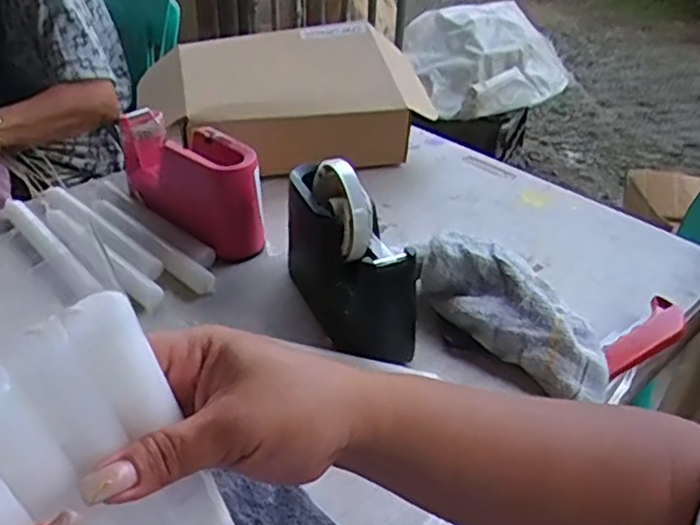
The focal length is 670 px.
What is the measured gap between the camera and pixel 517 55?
7.529ft

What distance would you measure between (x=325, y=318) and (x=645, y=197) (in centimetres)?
153.3

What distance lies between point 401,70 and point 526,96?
5.142 feet

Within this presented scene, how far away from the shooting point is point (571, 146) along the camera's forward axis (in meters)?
2.798

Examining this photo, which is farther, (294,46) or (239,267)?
(294,46)

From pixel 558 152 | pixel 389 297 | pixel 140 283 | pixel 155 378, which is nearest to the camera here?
pixel 155 378

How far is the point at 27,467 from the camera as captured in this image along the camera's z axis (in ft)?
0.754

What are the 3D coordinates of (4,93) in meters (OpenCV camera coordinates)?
(-0.612, -0.299, 1.177)

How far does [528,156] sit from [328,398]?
99.35 inches

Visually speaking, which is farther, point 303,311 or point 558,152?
point 558,152

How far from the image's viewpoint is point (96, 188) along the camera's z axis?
2.428 ft

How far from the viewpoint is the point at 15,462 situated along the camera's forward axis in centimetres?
22.5

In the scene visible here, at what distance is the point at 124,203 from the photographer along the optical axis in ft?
2.333

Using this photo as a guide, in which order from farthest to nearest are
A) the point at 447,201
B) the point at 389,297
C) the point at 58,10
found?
the point at 58,10, the point at 447,201, the point at 389,297

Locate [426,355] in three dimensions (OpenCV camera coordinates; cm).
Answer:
(6.3, 7.8, 55.4)

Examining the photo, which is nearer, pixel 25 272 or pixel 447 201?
pixel 25 272

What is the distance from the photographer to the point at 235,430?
0.255m

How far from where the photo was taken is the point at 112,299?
23.7 cm

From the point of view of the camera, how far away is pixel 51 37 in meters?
1.042

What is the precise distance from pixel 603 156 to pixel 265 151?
226.0 centimetres

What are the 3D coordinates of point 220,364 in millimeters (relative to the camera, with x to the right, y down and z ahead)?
(-54, 42, 275)

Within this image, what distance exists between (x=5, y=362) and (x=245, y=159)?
0.429m

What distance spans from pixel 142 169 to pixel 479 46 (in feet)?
6.030
